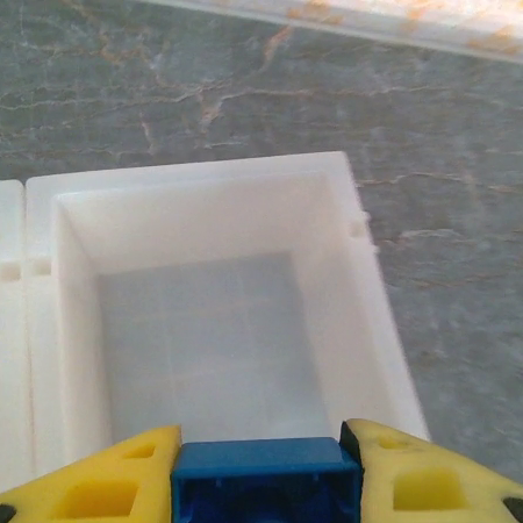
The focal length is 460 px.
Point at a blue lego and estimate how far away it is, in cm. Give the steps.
Pixel: (255, 499)
Edge pixels: (172, 498), (359, 498)
Span in pixels = 359 - 172 = 187 px
Actual span: about 2.7 cm
Distance from the camera = focal length * actual span / span in pixels = 460 * 2.7 / 187 = 6.6 cm
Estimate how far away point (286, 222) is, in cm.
20.7
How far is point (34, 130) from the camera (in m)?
0.26
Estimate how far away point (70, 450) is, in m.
0.13
